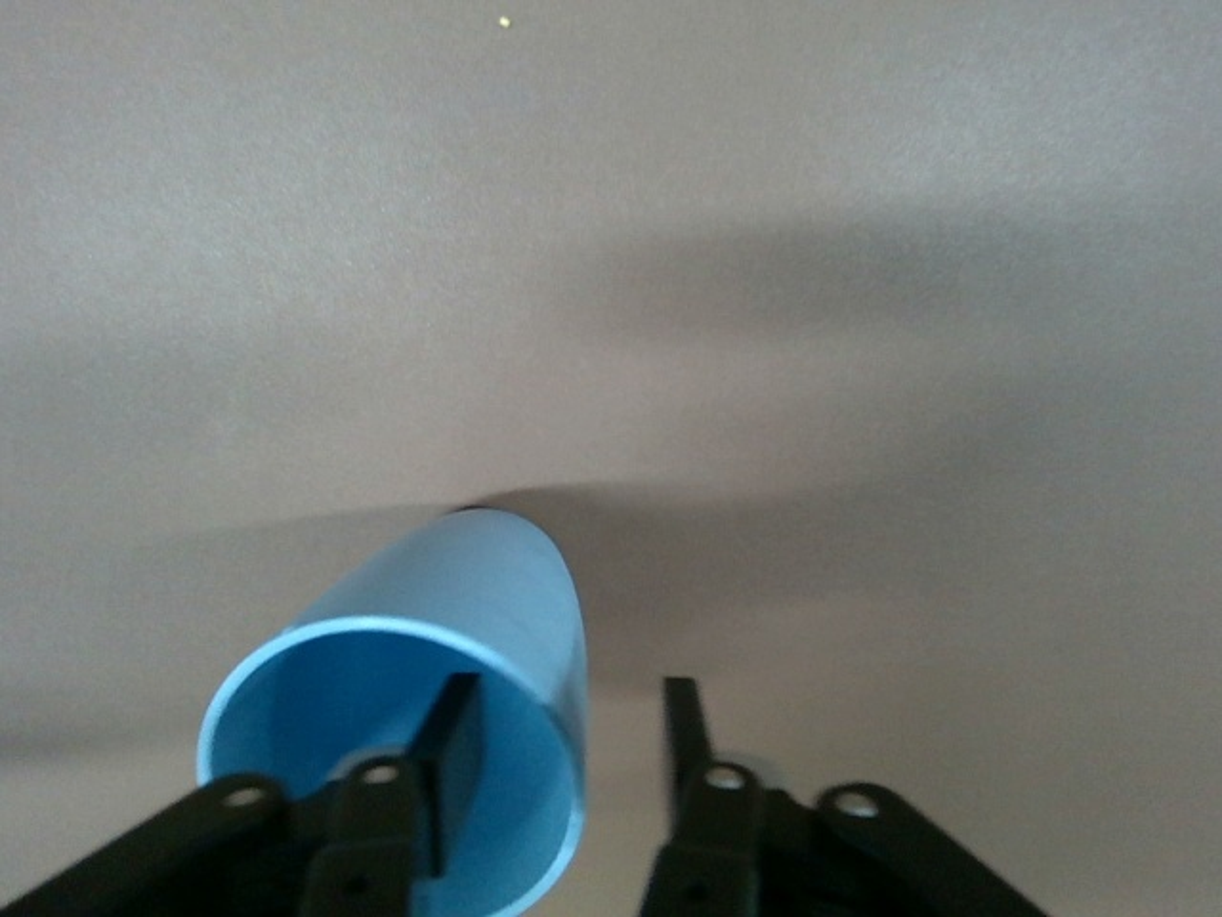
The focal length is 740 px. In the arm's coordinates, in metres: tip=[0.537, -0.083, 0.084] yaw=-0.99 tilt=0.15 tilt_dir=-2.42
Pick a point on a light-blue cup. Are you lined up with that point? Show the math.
Light-blue cup: at (472, 593)
Where the gripper would land: (570, 746)
Gap right in the image ≈ -0.020 m
Gap up in the image ≈ 0.036 m
Image right, in the arm's axes = (cos(yaw), sin(yaw)) = (cos(-0.99), sin(-0.99)) = (0.549, -0.836)
Image up, in the arm's axes = (-sin(yaw), cos(yaw)) = (0.836, 0.549)
Move = gap right × image right + gap up × image up = -0.020 × (0.549, -0.836) + 0.036 × (0.836, 0.549) = (0.019, 0.036) m
New position = tip + move = (0.537, -0.083) + (0.019, 0.036) = (0.556, -0.047) m
Length of the move = √(0.019² + 0.036²) = 0.041 m
Lined up (within 0.02 m)? 0.041 ≥ 0.02, so no
